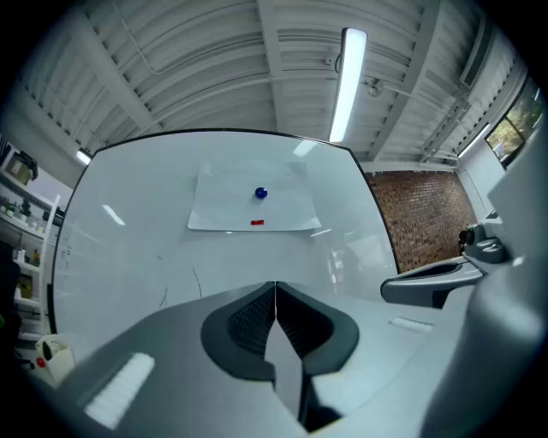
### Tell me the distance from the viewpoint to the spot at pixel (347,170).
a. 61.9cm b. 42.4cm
b

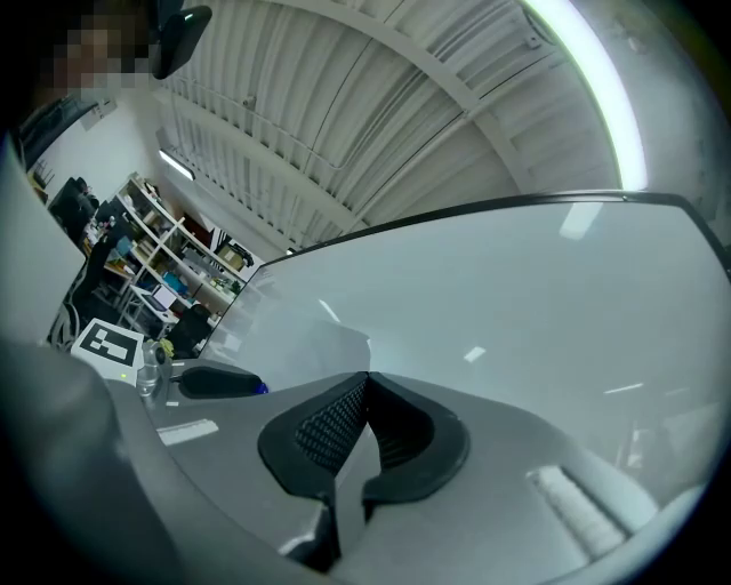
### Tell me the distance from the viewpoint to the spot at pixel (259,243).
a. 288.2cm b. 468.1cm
a

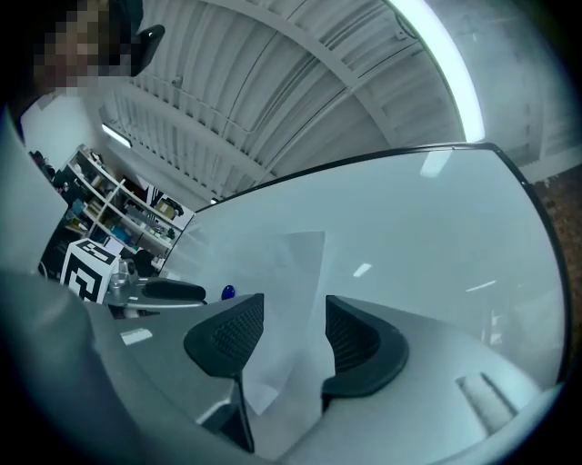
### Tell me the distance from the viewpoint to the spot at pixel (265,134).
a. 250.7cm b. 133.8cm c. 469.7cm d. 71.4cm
b

